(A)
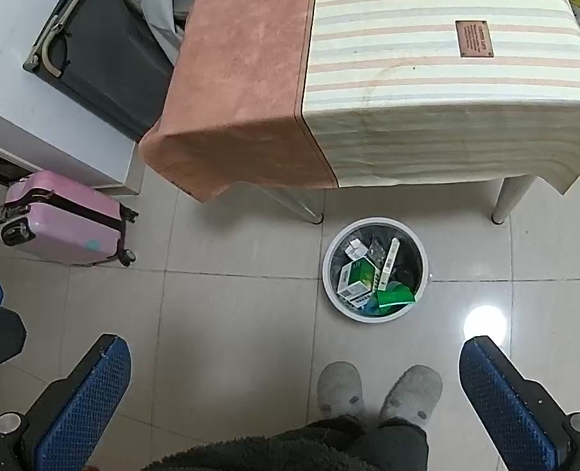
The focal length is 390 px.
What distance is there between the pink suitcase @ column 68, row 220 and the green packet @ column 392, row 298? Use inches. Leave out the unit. 41.0
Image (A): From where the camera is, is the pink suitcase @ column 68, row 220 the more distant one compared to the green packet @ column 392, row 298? Yes.
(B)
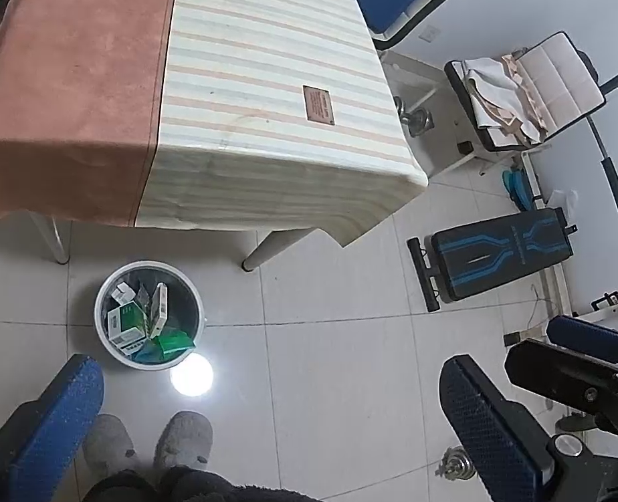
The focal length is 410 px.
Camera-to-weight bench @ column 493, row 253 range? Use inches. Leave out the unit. 64.8
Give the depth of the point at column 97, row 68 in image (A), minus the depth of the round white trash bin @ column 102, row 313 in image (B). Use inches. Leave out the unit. 13.0
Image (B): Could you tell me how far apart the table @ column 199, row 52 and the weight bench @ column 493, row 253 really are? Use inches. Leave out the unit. 58.4
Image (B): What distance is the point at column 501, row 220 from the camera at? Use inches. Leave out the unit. 67.5
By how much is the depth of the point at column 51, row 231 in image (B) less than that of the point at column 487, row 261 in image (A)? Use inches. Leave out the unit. 10.0
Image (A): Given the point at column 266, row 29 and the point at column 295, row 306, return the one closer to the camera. point at column 266, row 29
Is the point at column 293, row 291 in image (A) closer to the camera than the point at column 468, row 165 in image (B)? Yes.
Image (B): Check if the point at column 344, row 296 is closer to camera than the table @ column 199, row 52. No.
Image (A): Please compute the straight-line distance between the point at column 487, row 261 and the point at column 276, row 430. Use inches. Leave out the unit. 31.8
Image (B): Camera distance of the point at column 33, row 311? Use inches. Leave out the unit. 36.2
